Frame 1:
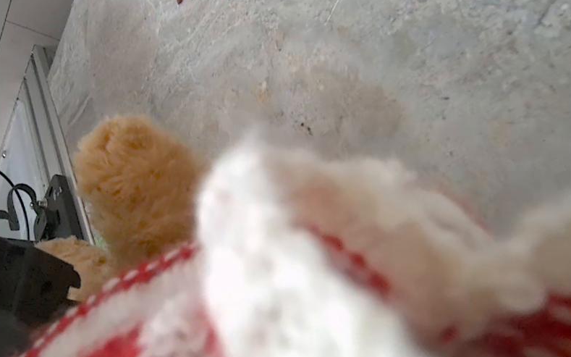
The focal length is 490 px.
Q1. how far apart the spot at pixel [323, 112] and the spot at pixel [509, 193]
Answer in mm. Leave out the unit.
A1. 83

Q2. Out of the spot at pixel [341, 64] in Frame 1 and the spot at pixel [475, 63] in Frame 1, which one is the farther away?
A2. spot at pixel [341, 64] in Frame 1

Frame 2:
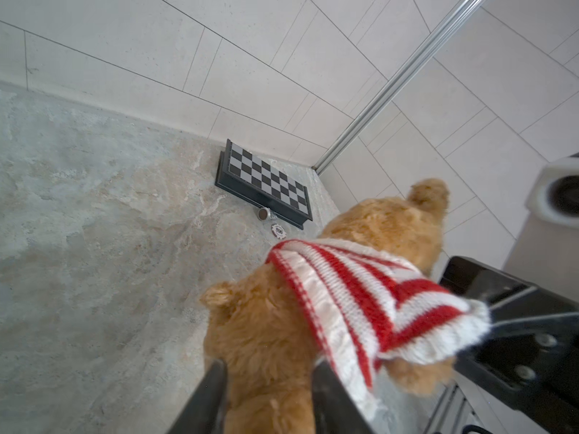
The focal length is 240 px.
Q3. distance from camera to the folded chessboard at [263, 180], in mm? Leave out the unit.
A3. 575

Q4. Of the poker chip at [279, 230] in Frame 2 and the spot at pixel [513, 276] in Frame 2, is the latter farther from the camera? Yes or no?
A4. No.

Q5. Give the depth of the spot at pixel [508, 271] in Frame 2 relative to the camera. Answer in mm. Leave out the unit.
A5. 193

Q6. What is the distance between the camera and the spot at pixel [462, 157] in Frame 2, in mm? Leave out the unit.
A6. 689

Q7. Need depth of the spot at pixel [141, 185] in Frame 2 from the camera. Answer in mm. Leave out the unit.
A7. 392

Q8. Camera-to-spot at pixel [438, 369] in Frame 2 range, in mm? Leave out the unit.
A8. 115

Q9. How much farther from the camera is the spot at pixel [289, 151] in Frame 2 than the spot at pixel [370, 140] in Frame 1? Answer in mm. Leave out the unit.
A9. 617

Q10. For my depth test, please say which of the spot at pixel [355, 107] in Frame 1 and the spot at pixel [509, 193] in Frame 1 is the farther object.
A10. spot at pixel [355, 107] in Frame 1

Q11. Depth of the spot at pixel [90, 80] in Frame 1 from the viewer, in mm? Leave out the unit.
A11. 418

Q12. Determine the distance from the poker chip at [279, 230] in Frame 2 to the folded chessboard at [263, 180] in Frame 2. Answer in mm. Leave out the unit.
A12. 119

